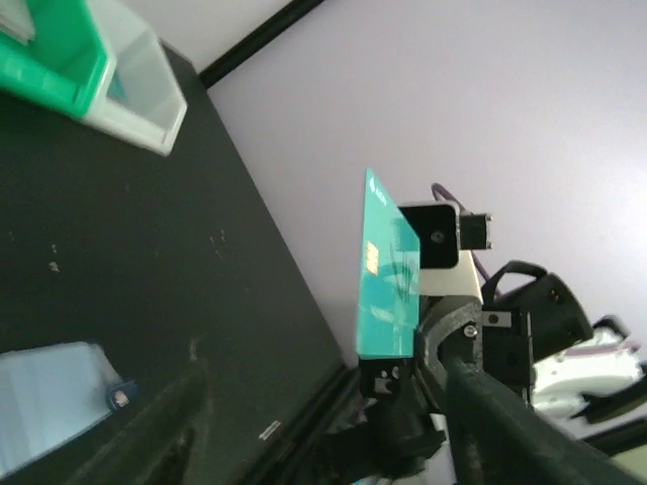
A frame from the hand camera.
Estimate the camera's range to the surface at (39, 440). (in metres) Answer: 0.235
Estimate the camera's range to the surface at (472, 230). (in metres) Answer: 0.247
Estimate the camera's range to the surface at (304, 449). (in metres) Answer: 0.477
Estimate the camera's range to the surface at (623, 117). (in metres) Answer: 0.685
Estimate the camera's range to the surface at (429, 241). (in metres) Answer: 0.249
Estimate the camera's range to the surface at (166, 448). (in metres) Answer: 0.080
